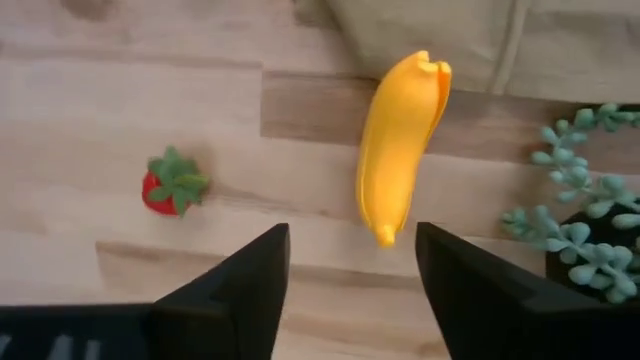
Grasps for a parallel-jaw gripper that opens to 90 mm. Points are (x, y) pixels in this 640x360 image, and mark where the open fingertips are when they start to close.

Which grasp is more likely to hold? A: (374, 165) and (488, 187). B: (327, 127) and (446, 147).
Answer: B

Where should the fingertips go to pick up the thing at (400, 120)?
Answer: [[339, 132], [429, 153]]

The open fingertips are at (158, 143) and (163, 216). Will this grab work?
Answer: Yes

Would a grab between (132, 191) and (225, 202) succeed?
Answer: Yes

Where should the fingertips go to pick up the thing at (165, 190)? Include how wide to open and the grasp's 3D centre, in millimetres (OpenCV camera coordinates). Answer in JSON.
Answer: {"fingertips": [[143, 144], [208, 215]], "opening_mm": 58, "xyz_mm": [-94, 1, 203]}

